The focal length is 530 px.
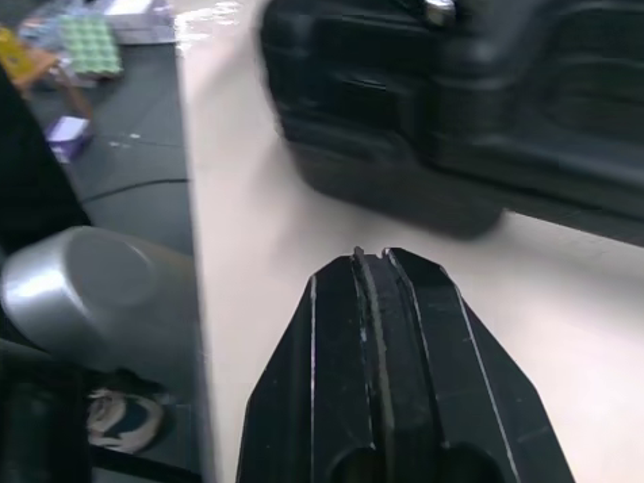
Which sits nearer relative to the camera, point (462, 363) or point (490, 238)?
point (462, 363)

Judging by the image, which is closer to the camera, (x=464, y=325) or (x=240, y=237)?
(x=464, y=325)

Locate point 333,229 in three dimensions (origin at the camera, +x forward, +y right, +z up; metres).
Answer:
(0.156, 0.003, 0.004)

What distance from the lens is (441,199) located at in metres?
0.144

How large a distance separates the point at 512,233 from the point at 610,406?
47mm

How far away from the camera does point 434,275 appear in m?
0.079

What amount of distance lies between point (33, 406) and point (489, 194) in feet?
0.691

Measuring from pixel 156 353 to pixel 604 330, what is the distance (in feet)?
0.900

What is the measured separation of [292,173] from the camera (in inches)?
6.93

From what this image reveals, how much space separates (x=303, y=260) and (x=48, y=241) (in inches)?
8.71

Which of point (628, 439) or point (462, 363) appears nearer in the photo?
point (462, 363)

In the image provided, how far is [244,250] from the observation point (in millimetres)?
159

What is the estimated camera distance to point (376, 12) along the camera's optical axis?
11.7 cm

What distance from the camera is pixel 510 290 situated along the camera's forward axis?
0.128 m

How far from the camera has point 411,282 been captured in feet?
0.251

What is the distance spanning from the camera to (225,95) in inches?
8.36

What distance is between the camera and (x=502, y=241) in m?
0.137

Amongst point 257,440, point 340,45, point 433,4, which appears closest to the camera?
point 257,440

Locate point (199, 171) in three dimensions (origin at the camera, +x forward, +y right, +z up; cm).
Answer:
(18.7, -4.3, 2.5)

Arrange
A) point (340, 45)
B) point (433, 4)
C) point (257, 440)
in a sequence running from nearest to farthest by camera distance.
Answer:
point (257, 440) < point (433, 4) < point (340, 45)

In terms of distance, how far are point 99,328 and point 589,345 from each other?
0.852 ft

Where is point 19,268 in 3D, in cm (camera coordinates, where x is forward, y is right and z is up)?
(30.2, -16.7, -1.5)
